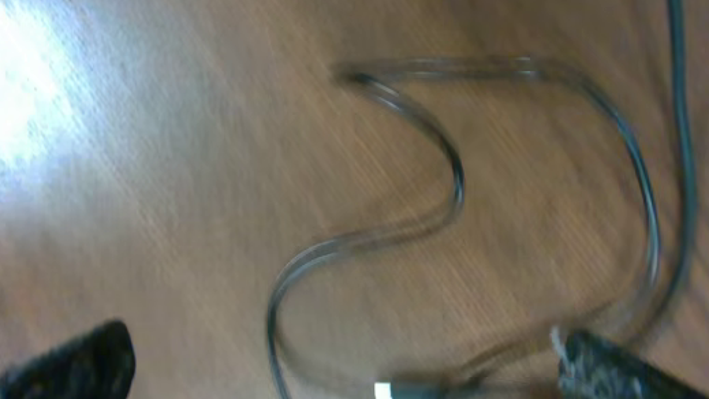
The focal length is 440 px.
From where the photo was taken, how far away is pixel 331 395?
196 mm

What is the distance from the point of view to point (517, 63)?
18.8 cm

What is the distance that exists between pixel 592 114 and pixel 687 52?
0.046 metres

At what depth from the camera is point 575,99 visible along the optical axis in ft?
0.609

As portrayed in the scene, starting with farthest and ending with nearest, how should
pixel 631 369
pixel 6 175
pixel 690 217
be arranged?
pixel 6 175
pixel 690 217
pixel 631 369

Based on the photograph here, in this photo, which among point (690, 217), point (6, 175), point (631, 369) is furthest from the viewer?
point (6, 175)

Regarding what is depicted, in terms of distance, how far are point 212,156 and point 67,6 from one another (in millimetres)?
104

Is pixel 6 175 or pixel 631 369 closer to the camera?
pixel 631 369

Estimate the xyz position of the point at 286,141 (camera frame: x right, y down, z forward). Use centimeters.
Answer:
(-3.0, -2.6, 19.7)

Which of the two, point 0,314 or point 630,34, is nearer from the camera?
point 630,34

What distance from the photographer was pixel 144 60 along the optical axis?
0.204 m

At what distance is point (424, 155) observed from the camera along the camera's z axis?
0.629ft

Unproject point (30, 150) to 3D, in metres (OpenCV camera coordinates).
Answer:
(-0.155, -0.023, 0.209)

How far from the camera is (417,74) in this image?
0.630 ft

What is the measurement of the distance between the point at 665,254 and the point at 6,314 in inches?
11.70

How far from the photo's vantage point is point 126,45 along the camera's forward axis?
8.04 inches

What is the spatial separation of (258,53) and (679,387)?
0.610 feet

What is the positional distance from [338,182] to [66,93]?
0.451 feet

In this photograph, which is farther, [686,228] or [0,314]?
[0,314]

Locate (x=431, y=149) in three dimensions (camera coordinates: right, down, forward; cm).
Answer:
(3.3, -2.2, 19.1)

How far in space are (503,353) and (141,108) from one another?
0.195 meters

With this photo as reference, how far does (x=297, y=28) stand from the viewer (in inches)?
7.75

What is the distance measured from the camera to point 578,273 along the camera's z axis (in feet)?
0.610
